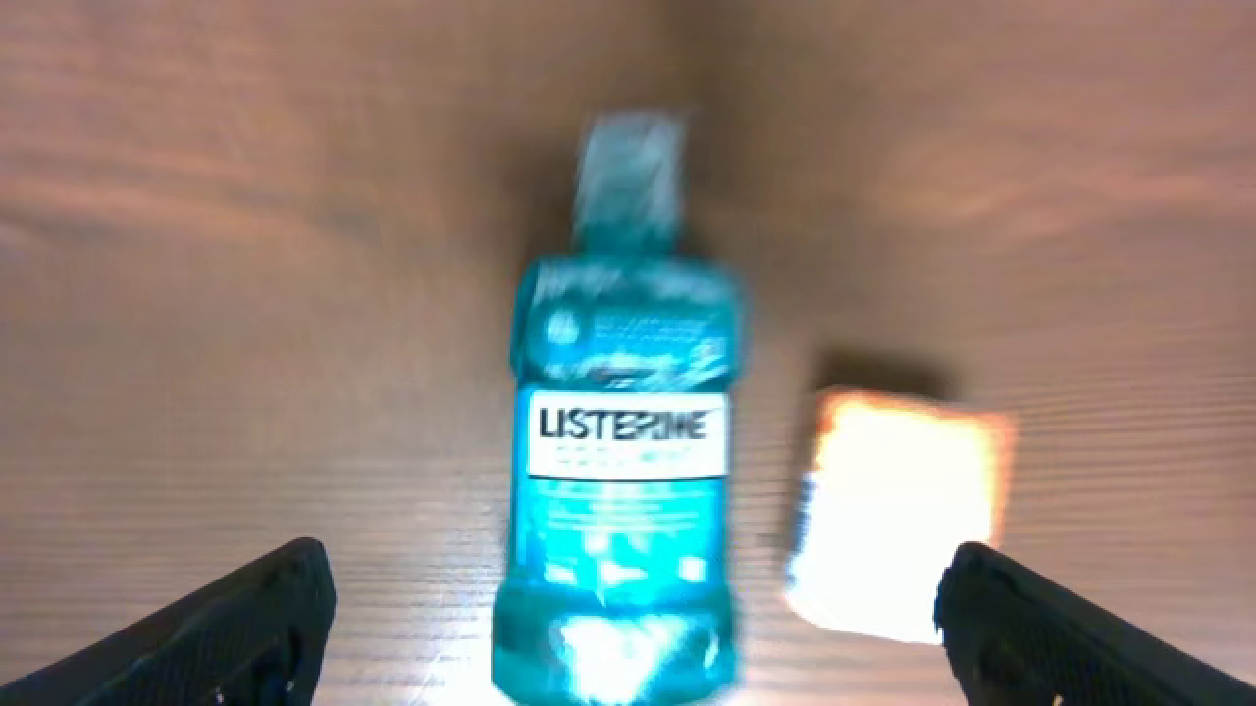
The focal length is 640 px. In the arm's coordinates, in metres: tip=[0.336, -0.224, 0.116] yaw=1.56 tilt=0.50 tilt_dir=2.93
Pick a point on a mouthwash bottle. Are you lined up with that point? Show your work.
Mouthwash bottle: pixel (613, 606)
Spot straight below the gripper: (600, 496)
Gap right in the picture ~ 0.003 m
Gap up in the picture ~ -0.028 m
Picture right, in the arm's axes = (cos(yaw), sin(yaw)) = (cos(1.56), sin(1.56)) = (0.011, 1.000)
Picture up, in the arm's axes = (-sin(yaw), cos(yaw)) = (-1.000, 0.011)
Move = gap right * picture right + gap up * picture up = 0.003 * (0.011, 1.000) + (-0.028) * (-1.000, 0.011) = (0.028, 0.003) m
Goal = tip + move = (0.336, -0.224) + (0.028, 0.003) = (0.364, -0.221) m
Length of the move = sqrt(0.028**2 + 0.003**2) = 0.028 m
Lined up (within 0.02 m)? 0.028 >= 0.02, so no
